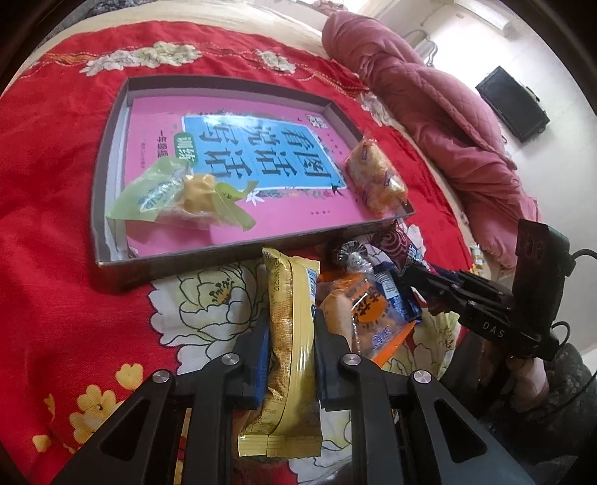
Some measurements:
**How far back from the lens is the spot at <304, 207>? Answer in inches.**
About 8 inches.

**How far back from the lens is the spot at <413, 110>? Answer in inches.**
About 22 inches.

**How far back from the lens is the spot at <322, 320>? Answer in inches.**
About 4 inches.

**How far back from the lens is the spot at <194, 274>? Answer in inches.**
About 5 inches.

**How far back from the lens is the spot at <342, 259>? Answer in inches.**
About 7 inches.

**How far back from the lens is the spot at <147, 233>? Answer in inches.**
About 5 inches.

